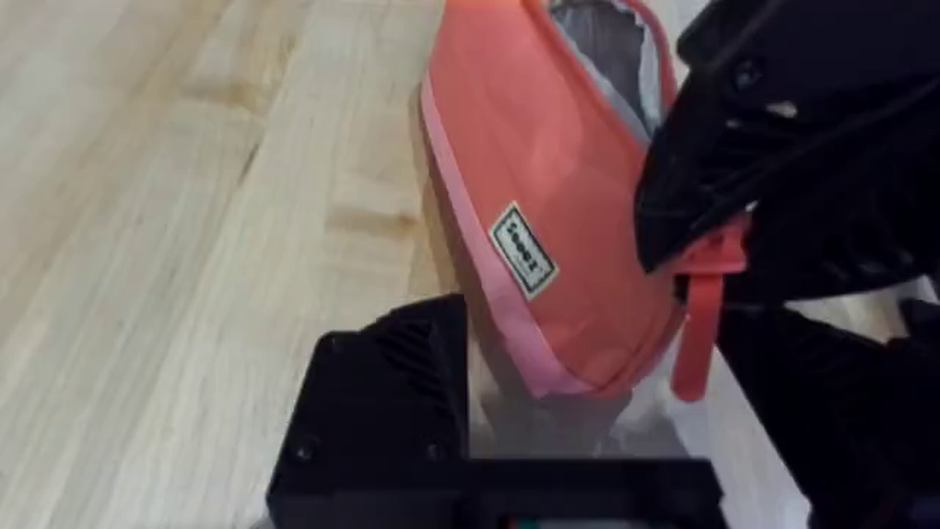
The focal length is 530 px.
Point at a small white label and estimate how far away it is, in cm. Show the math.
Position in the image: (526, 259)
Endpoints: (500, 218), (544, 287)
Size in the image = sqrt((544 - 500)^2 + (287 - 218)^2) = 82 px
Actual size ≈ 3.6 cm
Depth = focal length * actual size / size in the image = 530 * 3.6 / 82 = 23.3 cm
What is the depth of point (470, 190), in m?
0.241
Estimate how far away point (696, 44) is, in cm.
11.9
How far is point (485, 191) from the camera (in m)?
0.235
